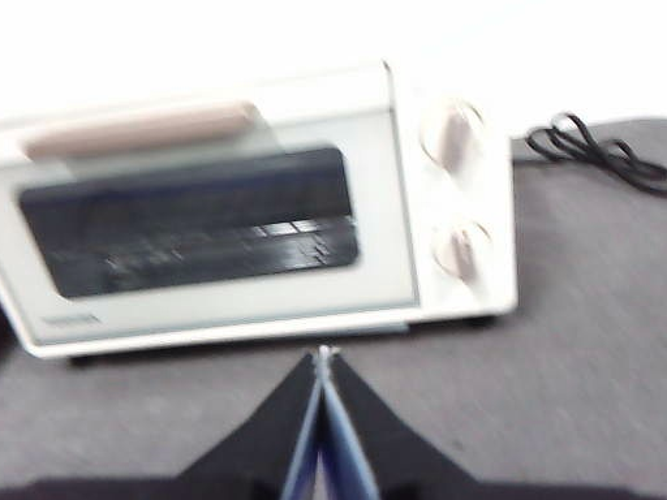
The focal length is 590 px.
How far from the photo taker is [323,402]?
0.110 m

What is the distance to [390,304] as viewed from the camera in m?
0.406

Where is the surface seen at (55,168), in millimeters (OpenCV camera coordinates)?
(-176, -52, 371)

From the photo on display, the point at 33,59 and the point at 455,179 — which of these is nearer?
the point at 455,179

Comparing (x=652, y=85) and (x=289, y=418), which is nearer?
(x=289, y=418)

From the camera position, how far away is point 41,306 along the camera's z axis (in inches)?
16.72

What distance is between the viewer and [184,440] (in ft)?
1.225

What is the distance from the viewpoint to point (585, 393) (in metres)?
0.358

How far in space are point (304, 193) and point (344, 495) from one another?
287mm

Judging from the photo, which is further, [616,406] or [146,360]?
[146,360]

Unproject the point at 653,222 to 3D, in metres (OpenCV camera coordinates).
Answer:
(0.287, -0.025, 0.534)

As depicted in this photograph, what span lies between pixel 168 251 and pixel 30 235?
0.094 metres

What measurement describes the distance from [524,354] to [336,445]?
32.4cm

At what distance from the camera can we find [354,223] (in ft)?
1.247

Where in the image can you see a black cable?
(603, 156)

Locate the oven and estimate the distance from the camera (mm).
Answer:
(227, 215), 383 mm

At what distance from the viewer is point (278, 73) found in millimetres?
337

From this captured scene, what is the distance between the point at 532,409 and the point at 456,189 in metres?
0.140

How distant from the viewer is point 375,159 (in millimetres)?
358
